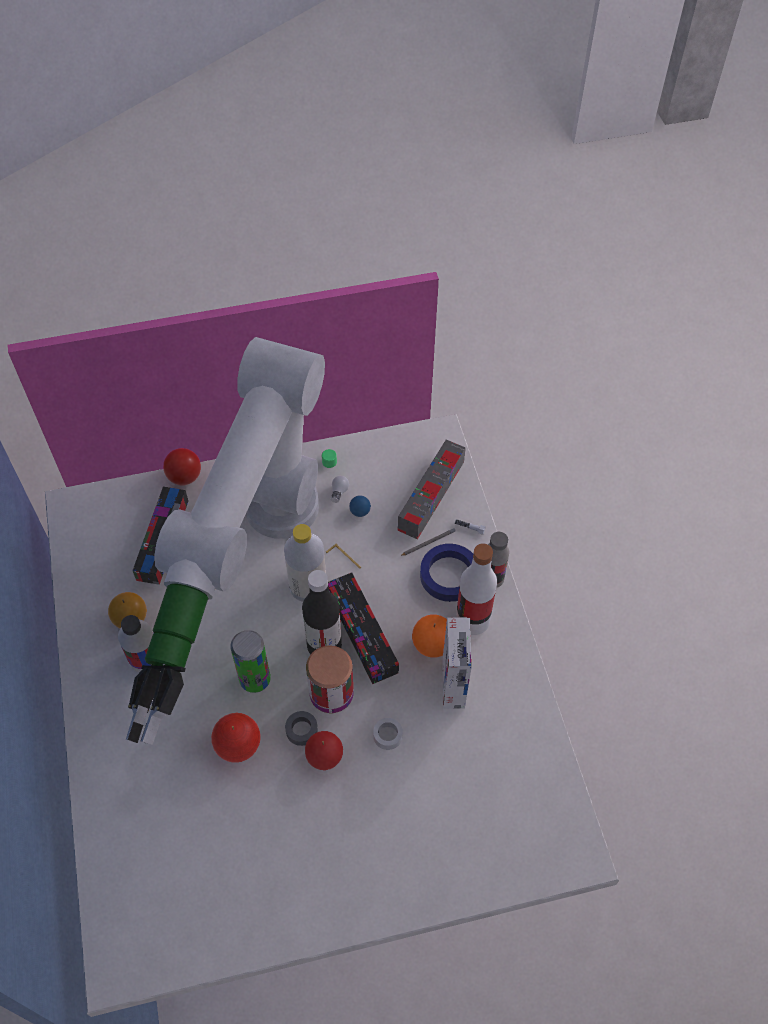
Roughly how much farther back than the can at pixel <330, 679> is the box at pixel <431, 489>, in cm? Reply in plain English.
The box at pixel <431, 489> is more remote from the camera than the can at pixel <330, 679> by 27cm.
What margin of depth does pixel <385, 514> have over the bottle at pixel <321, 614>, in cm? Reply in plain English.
The depth of pixel <385, 514> exceeds that of the bottle at pixel <321, 614> by 29cm.
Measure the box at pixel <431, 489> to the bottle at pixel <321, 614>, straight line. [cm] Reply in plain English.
The bottle at pixel <321, 614> lies at a distance from the box at pixel <431, 489> of about 38cm.
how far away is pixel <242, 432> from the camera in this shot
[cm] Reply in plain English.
The z-distance from the camera to pixel <242, 432> is 173cm.
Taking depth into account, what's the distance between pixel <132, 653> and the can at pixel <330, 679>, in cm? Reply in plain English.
The Euclidean distance from pixel <132, 653> to the can at pixel <330, 679> measures 33cm.
